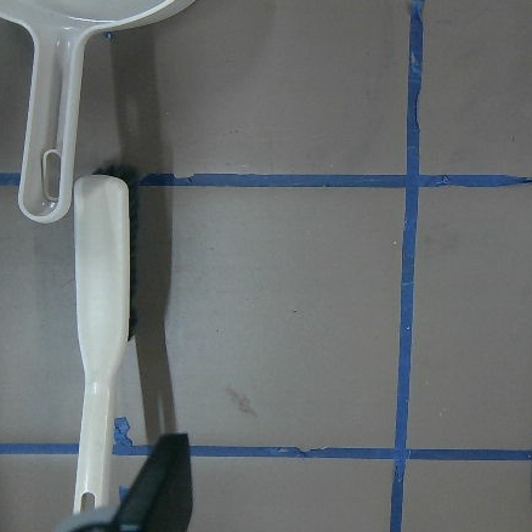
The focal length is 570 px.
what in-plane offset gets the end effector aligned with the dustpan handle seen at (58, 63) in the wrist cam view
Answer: left by 7 inches and up by 6 inches
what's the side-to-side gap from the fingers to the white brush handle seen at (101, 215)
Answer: left by 7 inches
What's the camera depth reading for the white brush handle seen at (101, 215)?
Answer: 16 inches
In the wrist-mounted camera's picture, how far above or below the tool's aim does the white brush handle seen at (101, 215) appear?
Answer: up by 2 inches
